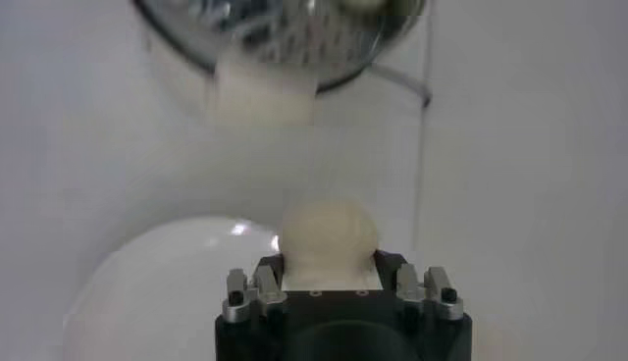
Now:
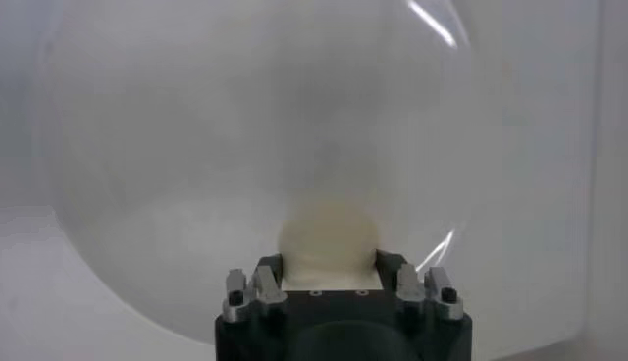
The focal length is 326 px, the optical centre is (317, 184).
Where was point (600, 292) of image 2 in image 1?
out of view
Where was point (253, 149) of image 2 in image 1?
[188, 331]
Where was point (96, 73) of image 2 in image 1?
[106, 283]
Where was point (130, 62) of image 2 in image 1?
[127, 278]
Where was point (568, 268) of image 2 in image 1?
out of view
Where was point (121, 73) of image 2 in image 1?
[120, 283]
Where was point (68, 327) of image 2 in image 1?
out of view
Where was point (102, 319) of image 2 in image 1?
out of view
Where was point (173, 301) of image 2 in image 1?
out of view
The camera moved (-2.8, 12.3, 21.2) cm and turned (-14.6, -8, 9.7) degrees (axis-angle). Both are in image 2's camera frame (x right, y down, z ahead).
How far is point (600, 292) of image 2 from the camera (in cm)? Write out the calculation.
Same point in image 1: out of view, so can't triangulate
Depth ~ 35.1 cm
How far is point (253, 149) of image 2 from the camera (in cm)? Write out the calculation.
Same point in image 1: (188, 331)
Lens distortion: small
Corrected for the turn = (188, 331) rotated by (14.6, 8, -9.7) degrees = (263, 250)
Shift in y = 250 - 149 = 101 px
Pixels from centre = 250 - 184 = 66 px
Depth = (focal length * move down - pixels from centre * move ahead) / shift = (326 * 12.3 - 66 * 21.2) / 101 = (4009.8 - 1399.2) / 101 = 2610.6 / 101 = 25.8 cm
